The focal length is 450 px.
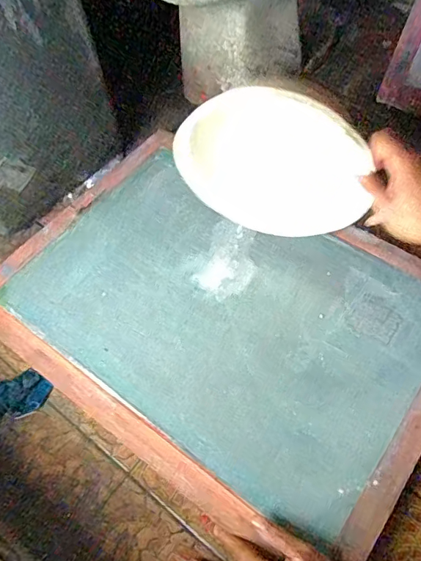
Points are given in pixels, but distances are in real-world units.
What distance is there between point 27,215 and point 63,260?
0.130m

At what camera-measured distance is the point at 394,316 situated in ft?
2.023

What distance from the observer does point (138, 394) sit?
0.613 m

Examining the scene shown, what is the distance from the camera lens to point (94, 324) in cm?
68.4

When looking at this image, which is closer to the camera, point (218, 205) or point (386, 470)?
point (386, 470)

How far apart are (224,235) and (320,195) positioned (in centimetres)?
21.7

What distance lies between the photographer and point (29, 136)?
0.736 m

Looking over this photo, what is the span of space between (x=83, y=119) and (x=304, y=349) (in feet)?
1.779

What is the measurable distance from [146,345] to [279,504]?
27.5 cm

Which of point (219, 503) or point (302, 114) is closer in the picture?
point (302, 114)

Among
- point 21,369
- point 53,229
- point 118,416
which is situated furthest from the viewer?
point 53,229

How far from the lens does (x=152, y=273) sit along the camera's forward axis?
0.716 metres

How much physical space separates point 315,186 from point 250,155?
0.284 ft

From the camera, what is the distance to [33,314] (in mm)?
709

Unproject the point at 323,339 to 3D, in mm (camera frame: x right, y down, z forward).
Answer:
(157, 82, 612)

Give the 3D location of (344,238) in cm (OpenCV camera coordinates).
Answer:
(21.3, -6.6, 69.7)

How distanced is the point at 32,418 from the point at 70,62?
53.2cm

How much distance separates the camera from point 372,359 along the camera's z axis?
0.587m

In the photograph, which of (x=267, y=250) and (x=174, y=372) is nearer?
(x=174, y=372)

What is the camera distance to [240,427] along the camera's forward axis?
1.853 ft

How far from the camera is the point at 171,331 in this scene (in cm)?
65.6

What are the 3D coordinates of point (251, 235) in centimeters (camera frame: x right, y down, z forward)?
(6.6, -7.1, 71.6)

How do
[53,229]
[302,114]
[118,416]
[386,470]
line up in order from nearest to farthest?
[302,114], [386,470], [118,416], [53,229]
